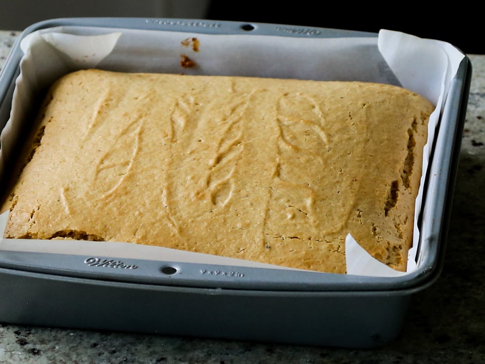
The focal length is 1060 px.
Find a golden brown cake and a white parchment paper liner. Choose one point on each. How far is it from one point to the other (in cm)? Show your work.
Golden brown cake: at (223, 168), depth ≈ 53.4 cm
White parchment paper liner: at (212, 59), depth ≈ 61.8 cm
Difference across the image ≈ 6.4 cm
Depth difference = 61.8 - 53.4 = 8.4 cm
Total distance = sqrt(difference across the image^2 + depth difference^2) = sqrt(6.4^2 + 8.4^2) = 10.6 cm
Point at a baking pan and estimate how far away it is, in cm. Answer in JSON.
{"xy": [181, 280], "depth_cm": 46.5}
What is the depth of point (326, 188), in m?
0.522
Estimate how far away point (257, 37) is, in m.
0.612
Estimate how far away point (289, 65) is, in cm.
61.6
